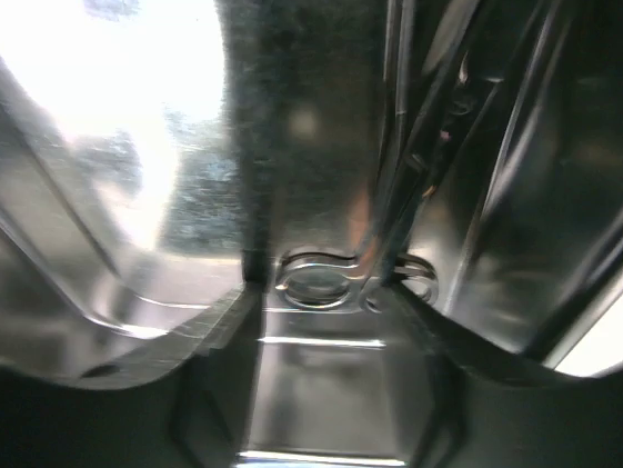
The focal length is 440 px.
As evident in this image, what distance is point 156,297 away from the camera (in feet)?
0.553

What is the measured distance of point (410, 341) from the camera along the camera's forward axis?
3.90 inches

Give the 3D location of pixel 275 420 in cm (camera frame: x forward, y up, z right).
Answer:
(16.5, -7.0, -1.3)

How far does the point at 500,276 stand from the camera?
125 mm

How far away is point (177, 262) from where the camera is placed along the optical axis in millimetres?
147

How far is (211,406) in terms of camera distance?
3.31 inches

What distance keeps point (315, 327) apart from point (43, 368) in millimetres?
102

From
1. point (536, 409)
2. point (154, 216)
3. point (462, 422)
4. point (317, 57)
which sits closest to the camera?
point (536, 409)

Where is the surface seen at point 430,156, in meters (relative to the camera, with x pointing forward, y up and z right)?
(0.101, 0.018, 0.028)

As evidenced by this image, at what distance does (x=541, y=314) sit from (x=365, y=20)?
0.084 metres

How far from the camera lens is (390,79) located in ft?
0.286

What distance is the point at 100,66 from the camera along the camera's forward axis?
91 mm

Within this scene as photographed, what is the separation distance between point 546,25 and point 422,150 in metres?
0.034

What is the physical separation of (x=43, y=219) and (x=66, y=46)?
6.6 centimetres

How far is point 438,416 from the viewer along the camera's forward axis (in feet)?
0.252

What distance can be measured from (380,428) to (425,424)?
0.082 meters

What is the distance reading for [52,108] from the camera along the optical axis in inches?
3.96

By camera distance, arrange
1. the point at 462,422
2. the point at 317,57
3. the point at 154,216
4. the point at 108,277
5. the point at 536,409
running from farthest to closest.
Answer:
1. the point at 108,277
2. the point at 154,216
3. the point at 317,57
4. the point at 462,422
5. the point at 536,409

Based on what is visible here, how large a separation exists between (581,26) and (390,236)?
0.220ft

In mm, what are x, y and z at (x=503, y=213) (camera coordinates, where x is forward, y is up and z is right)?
(112, 5, 50)

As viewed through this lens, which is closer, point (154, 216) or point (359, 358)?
point (154, 216)

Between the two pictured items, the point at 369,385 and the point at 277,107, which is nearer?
the point at 277,107

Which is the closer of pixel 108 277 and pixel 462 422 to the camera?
pixel 462 422
